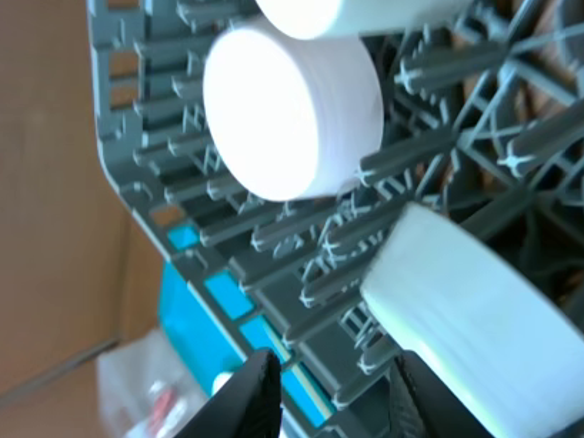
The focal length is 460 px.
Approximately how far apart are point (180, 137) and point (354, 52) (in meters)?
0.28

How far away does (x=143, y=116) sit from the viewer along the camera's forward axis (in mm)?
461

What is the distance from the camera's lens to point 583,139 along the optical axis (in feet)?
0.67

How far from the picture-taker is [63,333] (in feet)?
3.30

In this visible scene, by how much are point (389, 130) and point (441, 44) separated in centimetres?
5.6

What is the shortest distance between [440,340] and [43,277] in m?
0.76

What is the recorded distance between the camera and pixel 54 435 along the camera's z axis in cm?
109.4

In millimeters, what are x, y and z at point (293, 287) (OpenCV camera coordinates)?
(2, 60, 410)

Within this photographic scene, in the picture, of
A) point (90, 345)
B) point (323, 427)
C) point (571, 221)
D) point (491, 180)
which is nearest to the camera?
point (571, 221)

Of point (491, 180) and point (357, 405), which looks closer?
point (491, 180)

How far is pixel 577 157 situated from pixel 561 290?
75 millimetres

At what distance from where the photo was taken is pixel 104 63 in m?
0.40

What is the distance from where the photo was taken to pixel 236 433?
0.07 meters

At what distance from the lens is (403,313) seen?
206mm

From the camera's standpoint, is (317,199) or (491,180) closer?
(491,180)

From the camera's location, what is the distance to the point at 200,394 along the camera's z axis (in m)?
0.83

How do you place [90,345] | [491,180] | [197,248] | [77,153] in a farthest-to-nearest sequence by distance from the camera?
[90,345], [77,153], [197,248], [491,180]

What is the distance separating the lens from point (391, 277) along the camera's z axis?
8.33 inches

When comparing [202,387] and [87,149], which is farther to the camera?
[202,387]

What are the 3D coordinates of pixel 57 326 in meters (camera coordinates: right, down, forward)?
(-0.457, 0.210, 0.957)

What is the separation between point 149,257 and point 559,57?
0.70 metres

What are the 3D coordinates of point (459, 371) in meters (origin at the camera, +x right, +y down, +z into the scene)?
(0.068, 0.062, 0.184)

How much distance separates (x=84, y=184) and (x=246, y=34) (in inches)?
19.93
